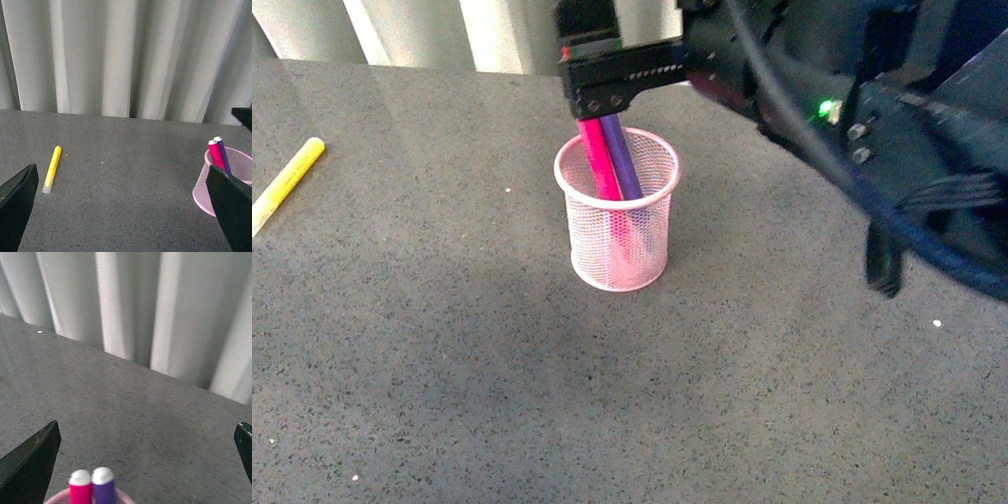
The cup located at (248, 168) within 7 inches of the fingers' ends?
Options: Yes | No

No

